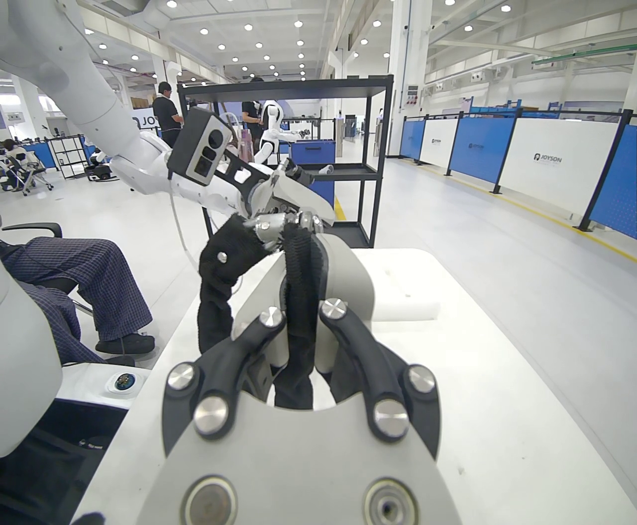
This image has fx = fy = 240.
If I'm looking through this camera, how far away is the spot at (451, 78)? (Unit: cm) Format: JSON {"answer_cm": 477.4}
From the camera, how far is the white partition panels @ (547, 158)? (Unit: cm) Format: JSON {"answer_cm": 254.5}
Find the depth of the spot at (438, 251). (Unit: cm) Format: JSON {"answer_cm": 188.6}
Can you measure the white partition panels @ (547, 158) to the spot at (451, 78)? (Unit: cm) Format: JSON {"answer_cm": 350.4}
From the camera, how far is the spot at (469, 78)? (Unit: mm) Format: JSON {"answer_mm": 4565}
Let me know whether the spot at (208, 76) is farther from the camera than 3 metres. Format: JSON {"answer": true}
